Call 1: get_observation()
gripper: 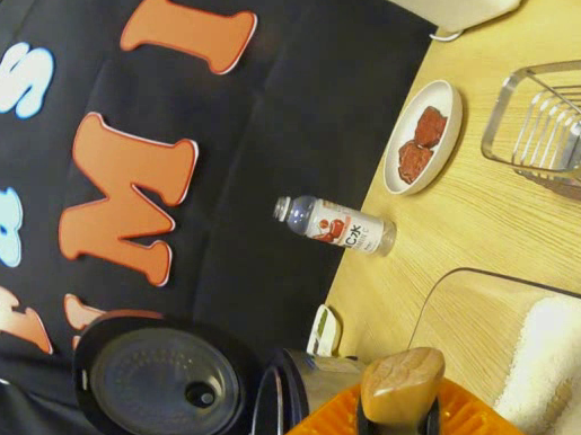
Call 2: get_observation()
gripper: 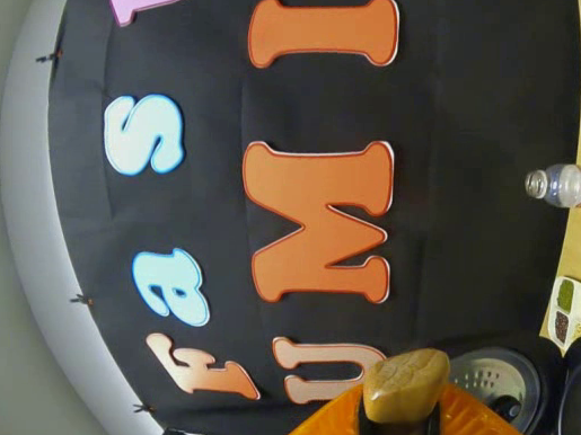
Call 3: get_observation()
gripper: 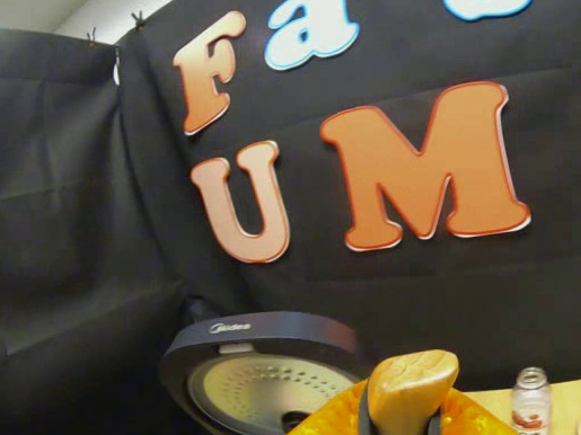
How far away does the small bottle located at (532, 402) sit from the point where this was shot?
34.6 centimeters
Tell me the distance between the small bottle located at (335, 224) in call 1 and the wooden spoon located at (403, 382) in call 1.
43.1 centimeters
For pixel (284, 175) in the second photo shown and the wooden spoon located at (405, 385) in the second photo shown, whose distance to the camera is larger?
pixel (284, 175) in the second photo shown
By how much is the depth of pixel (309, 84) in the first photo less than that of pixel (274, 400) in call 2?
24.1 centimeters
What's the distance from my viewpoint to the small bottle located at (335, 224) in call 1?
52.6 centimeters
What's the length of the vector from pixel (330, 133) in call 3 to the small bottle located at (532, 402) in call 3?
65.1 centimeters
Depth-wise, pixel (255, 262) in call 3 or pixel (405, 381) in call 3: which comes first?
pixel (405, 381) in call 3
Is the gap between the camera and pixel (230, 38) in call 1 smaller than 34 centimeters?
no
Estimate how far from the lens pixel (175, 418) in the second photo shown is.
108.3 centimeters
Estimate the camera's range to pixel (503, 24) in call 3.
49.4 centimeters
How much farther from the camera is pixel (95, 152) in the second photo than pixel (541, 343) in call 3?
26.8 centimeters
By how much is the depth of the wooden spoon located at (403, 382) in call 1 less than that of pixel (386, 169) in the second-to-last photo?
55.9 centimeters
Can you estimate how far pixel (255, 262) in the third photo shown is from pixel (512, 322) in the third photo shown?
62.2 centimeters
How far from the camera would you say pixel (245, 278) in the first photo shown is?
83.3 centimeters
